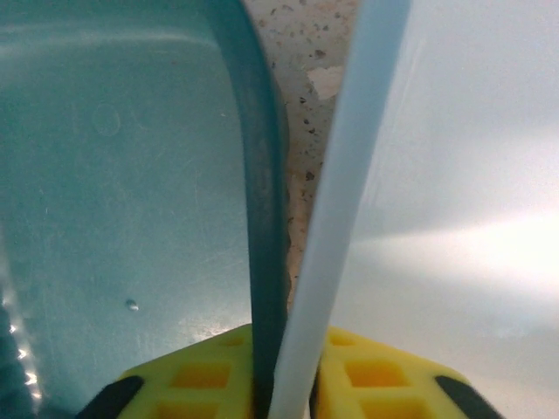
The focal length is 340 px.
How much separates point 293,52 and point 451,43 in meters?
0.049

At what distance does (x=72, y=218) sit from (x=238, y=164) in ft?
0.266

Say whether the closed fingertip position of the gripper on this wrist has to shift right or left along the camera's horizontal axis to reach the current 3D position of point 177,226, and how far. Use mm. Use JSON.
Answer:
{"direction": "left", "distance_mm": 43}

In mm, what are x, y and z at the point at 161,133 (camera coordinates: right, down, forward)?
(-45, -30, 127)

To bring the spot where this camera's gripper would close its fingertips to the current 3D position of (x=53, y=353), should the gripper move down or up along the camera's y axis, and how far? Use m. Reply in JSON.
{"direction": "down", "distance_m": 0.036}

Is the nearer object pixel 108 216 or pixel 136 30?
pixel 136 30

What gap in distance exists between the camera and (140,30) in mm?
117

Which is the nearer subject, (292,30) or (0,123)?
(292,30)

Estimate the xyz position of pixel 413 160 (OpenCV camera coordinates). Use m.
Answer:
(0.044, -0.018, 0.114)

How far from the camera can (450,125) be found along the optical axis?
110 mm

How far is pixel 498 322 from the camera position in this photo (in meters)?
0.125

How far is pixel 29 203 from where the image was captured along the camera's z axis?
149 mm

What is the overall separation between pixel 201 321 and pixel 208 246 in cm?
3.6

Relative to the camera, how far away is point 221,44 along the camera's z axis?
11.0cm

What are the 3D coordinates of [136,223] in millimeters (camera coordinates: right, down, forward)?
(-59, 4, 140)

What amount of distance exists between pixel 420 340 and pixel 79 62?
16.8 centimetres

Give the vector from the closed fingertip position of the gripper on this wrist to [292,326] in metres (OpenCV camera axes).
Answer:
(0.001, -0.015, -0.034)

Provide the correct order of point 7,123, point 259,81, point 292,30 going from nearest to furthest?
point 259,81 < point 292,30 < point 7,123

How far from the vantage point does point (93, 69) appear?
126mm

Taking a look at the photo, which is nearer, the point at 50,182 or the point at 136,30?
the point at 136,30

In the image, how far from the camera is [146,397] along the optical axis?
0.056 m

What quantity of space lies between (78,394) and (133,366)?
42mm

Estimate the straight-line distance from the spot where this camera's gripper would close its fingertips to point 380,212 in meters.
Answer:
0.056

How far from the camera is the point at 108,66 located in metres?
0.124

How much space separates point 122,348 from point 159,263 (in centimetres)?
5.2

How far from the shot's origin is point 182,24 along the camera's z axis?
11.3cm

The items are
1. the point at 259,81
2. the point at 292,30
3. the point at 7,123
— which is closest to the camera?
the point at 259,81
